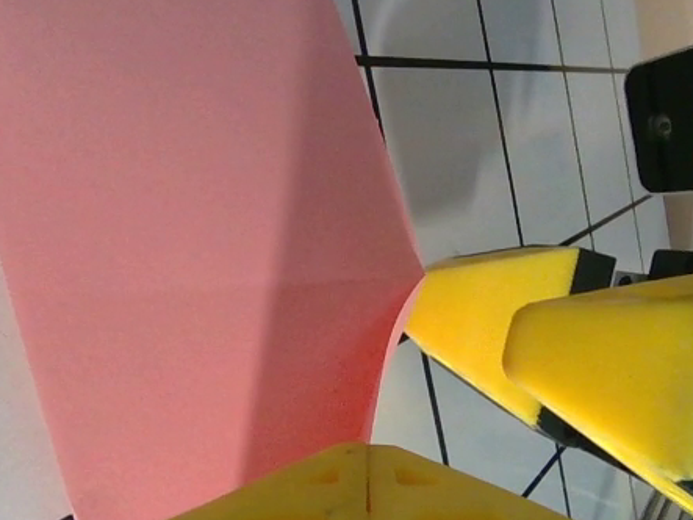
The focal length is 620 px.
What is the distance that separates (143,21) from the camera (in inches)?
5.99

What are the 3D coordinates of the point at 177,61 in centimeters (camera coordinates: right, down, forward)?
(-4.4, -5.1, 15.9)

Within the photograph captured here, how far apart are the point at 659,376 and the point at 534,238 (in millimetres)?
216

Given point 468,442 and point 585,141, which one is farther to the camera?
point 585,141

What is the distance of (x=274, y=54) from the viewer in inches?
7.27

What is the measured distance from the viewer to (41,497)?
12.7 centimetres

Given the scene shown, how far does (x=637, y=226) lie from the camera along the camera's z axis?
46.2 cm

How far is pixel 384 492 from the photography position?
0.075 metres

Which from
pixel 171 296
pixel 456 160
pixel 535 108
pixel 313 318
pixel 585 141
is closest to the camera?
pixel 171 296

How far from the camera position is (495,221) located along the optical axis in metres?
0.288

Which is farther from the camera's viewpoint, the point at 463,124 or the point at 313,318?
the point at 463,124

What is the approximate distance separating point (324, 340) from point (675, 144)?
0.395 feet

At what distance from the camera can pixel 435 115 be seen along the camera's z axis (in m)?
0.255

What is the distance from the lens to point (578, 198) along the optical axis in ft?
1.223

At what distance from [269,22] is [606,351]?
13.3 centimetres

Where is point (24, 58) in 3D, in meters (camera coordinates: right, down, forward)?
(-0.068, -0.043, 0.130)

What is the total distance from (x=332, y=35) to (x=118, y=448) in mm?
143

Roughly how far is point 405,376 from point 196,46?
0.132m

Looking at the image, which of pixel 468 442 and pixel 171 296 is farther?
pixel 468 442

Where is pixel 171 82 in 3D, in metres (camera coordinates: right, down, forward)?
(-0.045, -0.045, 0.157)

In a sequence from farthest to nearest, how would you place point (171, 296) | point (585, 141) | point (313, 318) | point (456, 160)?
point (585, 141)
point (456, 160)
point (313, 318)
point (171, 296)

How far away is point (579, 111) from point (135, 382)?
33.6cm

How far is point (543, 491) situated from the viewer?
1.000 feet
